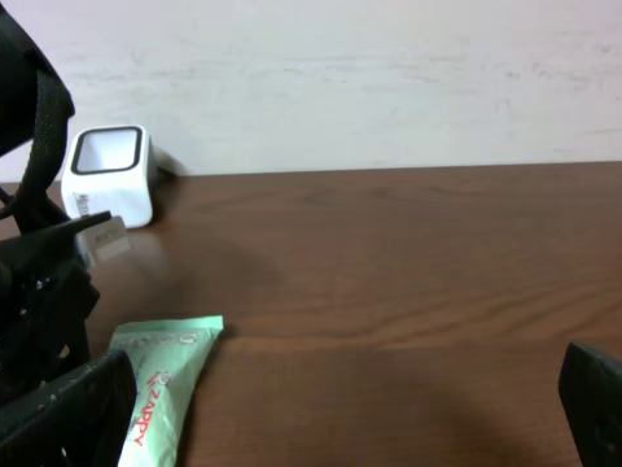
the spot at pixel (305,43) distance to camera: 52.9 centimeters
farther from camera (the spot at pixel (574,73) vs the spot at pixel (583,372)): The spot at pixel (574,73)
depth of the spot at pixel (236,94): 56.2 centimeters
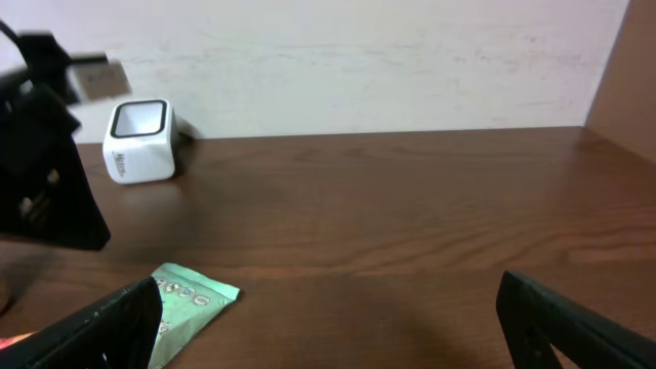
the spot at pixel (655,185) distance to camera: 44.9 centimeters
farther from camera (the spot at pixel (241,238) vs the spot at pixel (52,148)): The spot at pixel (241,238)
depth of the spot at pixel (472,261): 32.8 centimeters
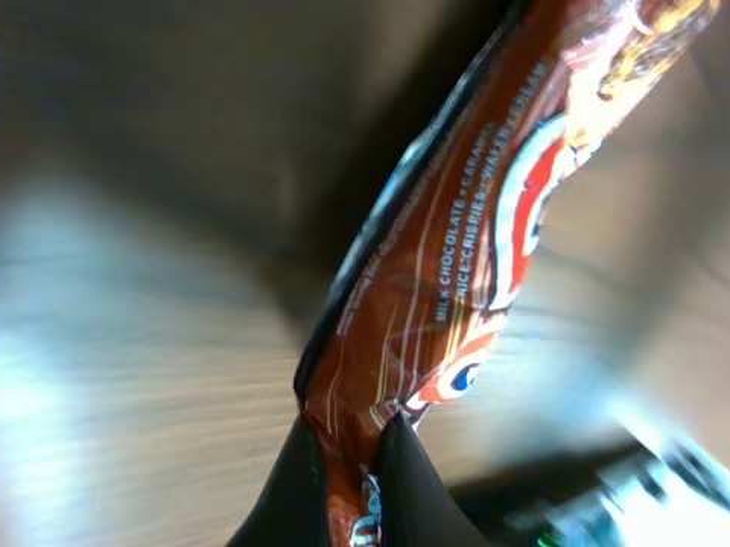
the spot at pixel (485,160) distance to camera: 7.8 centimeters
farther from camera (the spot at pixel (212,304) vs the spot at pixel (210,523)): The spot at pixel (210,523)
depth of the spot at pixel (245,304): 10.7 centimeters
